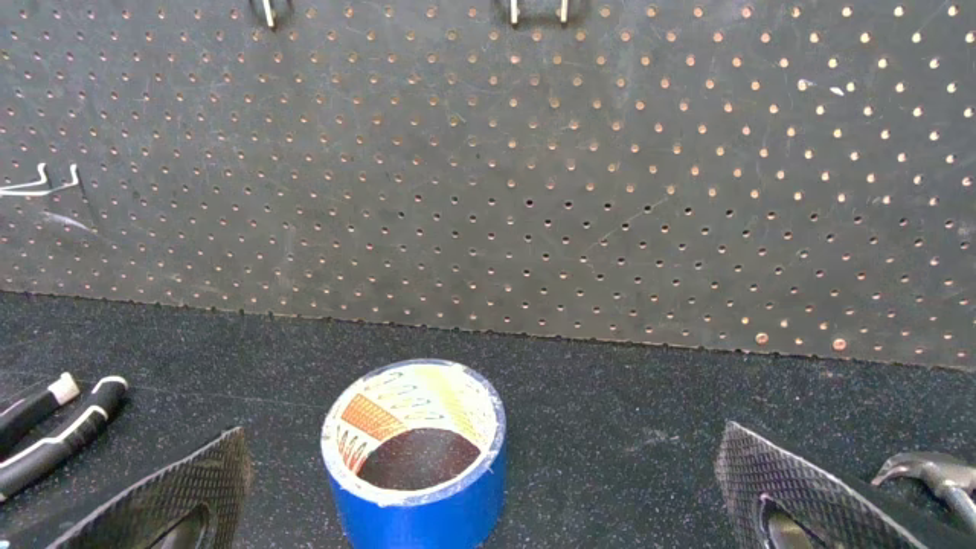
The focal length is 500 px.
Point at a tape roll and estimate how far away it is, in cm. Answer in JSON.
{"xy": [415, 420], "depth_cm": 29.7}
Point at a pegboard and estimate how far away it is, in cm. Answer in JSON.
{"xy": [668, 173], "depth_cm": 31.1}
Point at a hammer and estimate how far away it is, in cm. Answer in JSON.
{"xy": [943, 471], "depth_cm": 25.9}
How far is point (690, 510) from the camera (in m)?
0.253
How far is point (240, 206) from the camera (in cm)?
37.0
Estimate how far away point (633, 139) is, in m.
0.306
